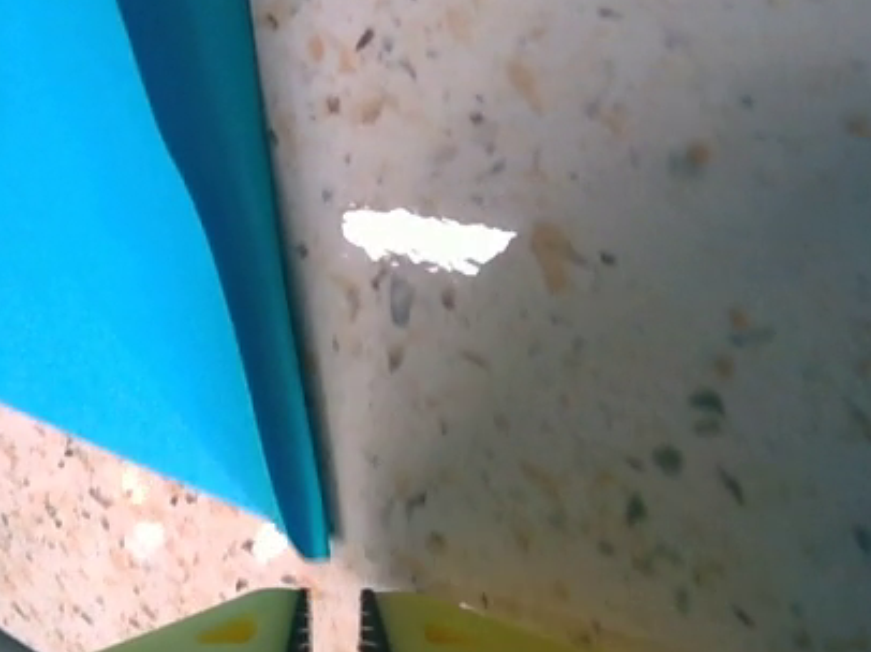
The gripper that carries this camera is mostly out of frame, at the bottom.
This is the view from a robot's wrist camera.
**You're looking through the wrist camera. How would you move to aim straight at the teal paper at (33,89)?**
left: 36 mm and up: 53 mm

